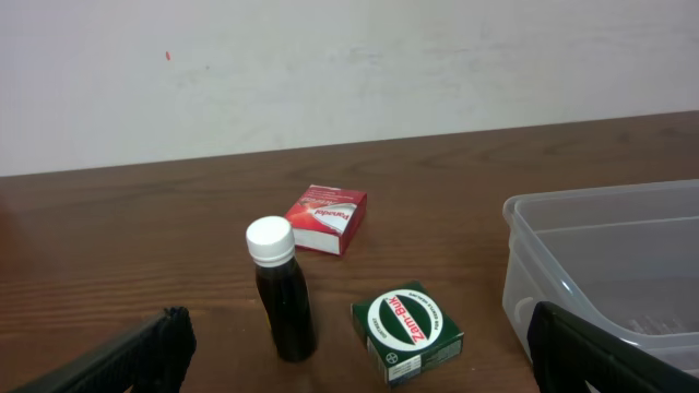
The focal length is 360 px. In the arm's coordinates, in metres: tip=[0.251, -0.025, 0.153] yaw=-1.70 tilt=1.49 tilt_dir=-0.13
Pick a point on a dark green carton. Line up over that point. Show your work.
Dark green carton: at (411, 336)
Where the gripper would land: below the picture
Error right in the picture ≈ 0.036 m
Error up in the picture ≈ 0.100 m
Picture right, in the arm's axes = (cos(yaw), sin(yaw)) = (cos(-1.70), sin(-1.70)) = (-0.129, -0.992)
Picture up, in the arm's axes = (-sin(yaw), cos(yaw)) = (0.992, -0.129)
Move = error right · picture right + error up · picture up = 0.036 · (-0.129, -0.992) + 0.100 · (0.992, -0.129) = (0.095, -0.049) m
New position = tip + move = (0.251, -0.025) + (0.095, -0.049) = (0.346, -0.074) m
Distance to move = √(0.095² + (-0.049)²) = 0.107 m
Lined up before moving (within 0.02 m)? 0.107 ≥ 0.02, so no
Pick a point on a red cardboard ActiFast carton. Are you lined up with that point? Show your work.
Red cardboard ActiFast carton: at (326, 214)
Where the gripper would land: below the picture
Error right in the picture ≈ -0.033 m
Error up in the picture ≈ 0.248 m
Picture right, in the arm's axes = (cos(yaw), sin(yaw)) = (cos(-1.70), sin(-1.70)) = (-0.129, -0.992)
Picture up, in the arm's axes = (-sin(yaw), cos(yaw)) = (0.992, -0.129)
Move = error right · picture right + error up · picture up = -0.033 · (-0.129, -0.992) + 0.248 · (0.992, -0.129) = (0.250, 0.001) m
New position = tip + move = (0.251, -0.025) + (0.250, 0.001) = (0.501, -0.024) m
Distance to move = √(0.250² + 0.001²) = 0.250 m
Lined up (within 0.02 m)? 0.250 ≥ 0.02, so no
